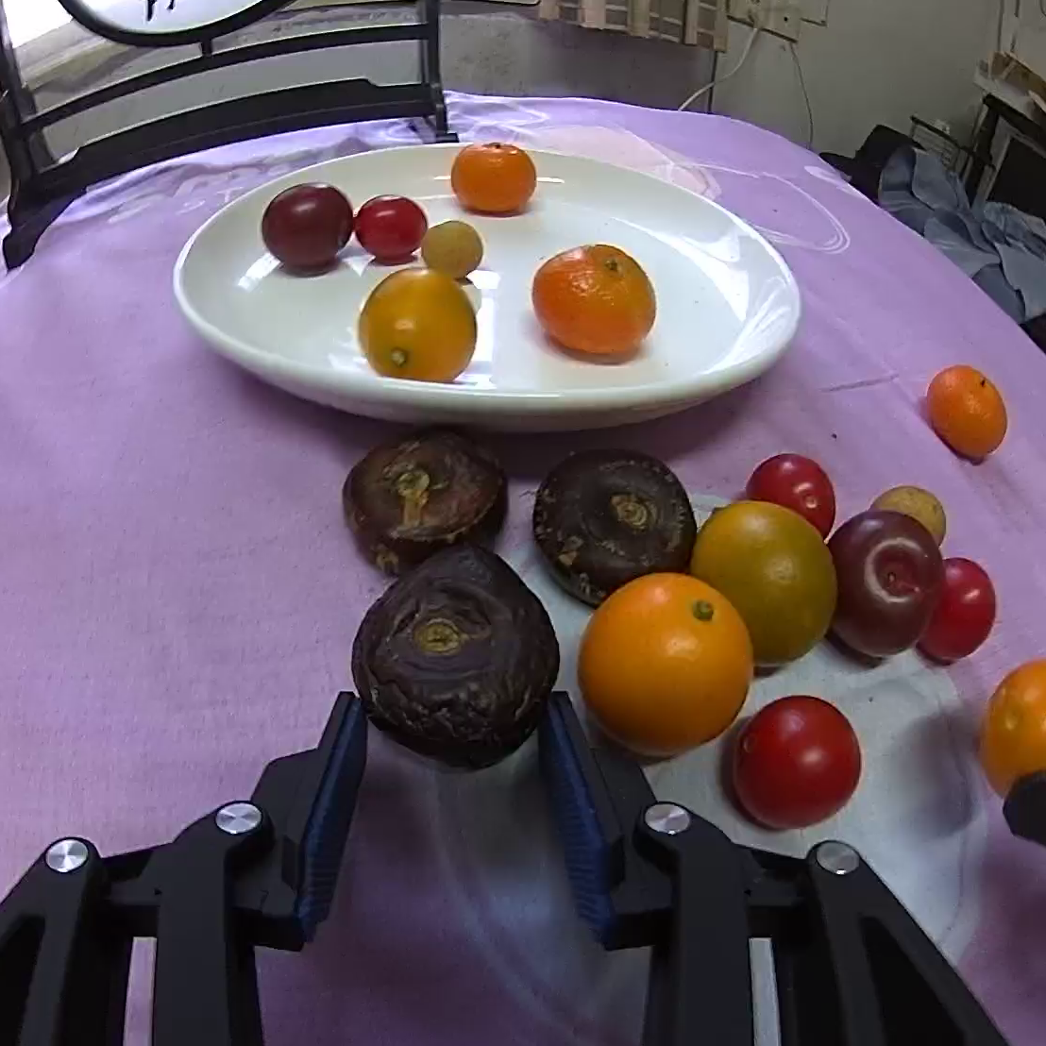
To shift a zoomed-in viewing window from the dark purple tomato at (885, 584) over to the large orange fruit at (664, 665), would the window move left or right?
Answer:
left
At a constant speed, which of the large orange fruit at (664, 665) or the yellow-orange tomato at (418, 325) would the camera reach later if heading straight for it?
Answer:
the yellow-orange tomato
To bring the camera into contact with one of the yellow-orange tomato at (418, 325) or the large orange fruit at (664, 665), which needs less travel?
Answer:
the large orange fruit
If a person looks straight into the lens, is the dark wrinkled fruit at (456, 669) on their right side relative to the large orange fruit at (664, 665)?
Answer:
yes
